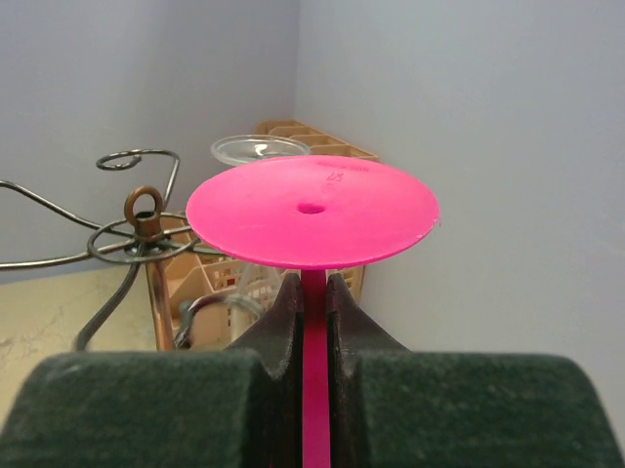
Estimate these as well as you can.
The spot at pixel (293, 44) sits 30.5 in from the camera.
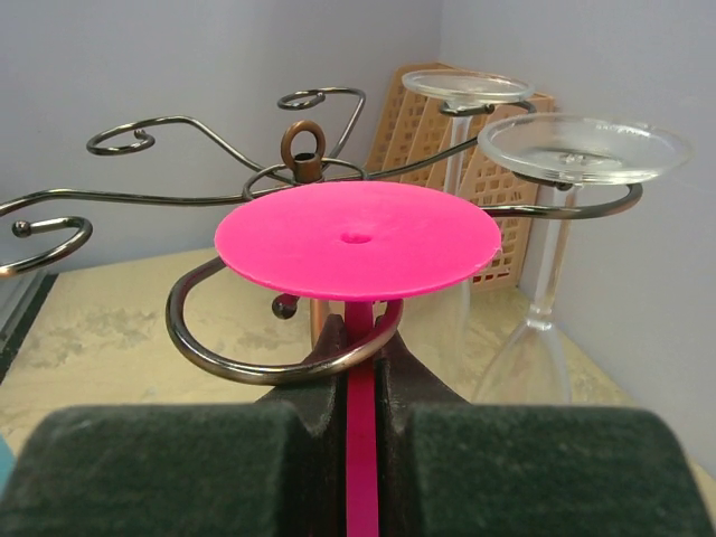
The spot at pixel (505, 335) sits 23.0 in from the camera.
